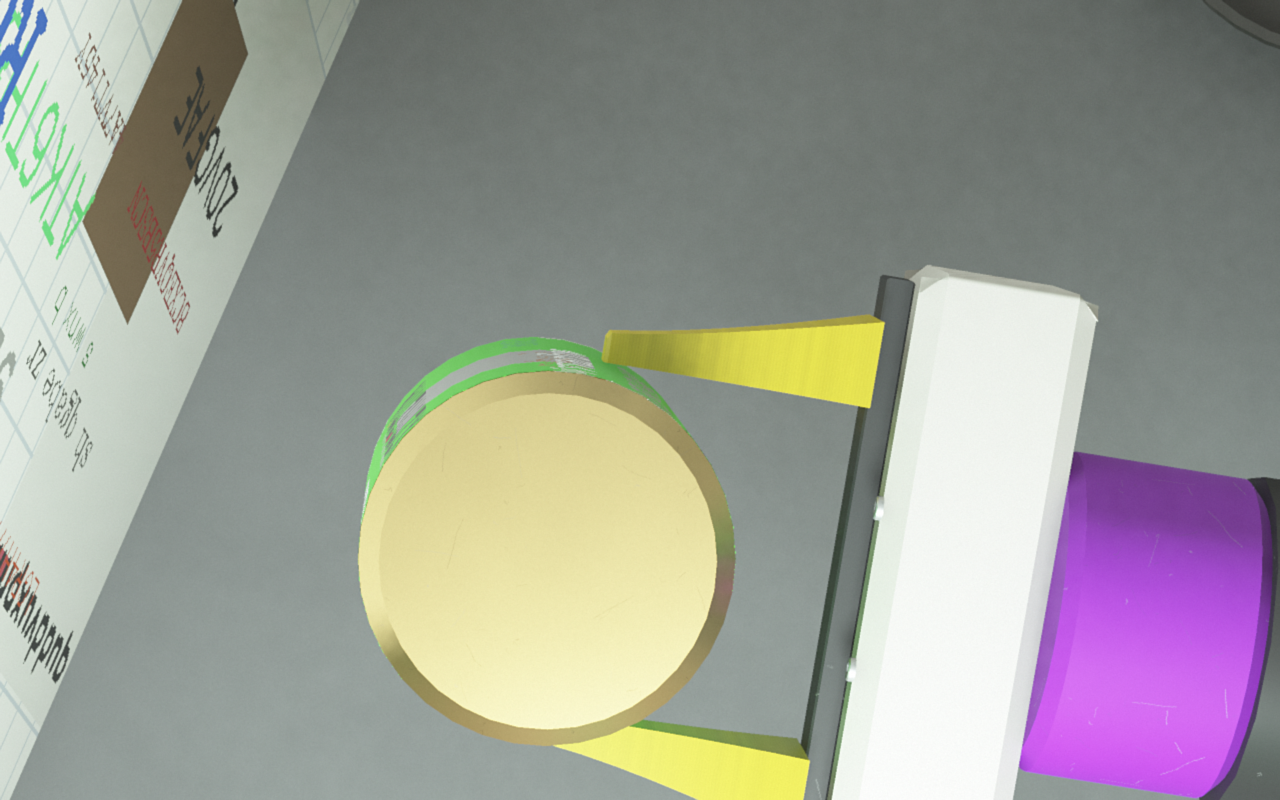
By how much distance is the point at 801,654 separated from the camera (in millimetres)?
1035

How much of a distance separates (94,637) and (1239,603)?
1.156ft

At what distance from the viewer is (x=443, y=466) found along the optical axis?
0.774 metres

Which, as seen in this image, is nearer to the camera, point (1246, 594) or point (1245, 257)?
point (1246, 594)

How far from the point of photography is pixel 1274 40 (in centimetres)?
105.2

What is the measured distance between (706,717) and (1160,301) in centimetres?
16.6

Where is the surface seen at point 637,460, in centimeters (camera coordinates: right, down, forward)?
(0.0, 1.2, 77.6)

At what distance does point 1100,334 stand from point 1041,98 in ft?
0.226

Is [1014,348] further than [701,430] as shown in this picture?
No

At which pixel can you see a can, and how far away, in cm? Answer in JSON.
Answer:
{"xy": [543, 544], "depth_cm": 77.6}

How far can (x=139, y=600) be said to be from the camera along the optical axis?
104.3 cm

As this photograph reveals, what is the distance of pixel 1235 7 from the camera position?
1.070 metres

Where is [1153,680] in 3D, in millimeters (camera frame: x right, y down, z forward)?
(104, 57, 807)

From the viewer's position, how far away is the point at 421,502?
774 millimetres

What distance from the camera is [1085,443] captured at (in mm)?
1051

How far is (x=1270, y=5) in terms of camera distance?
107.9cm

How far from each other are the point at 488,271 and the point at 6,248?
23.4 cm
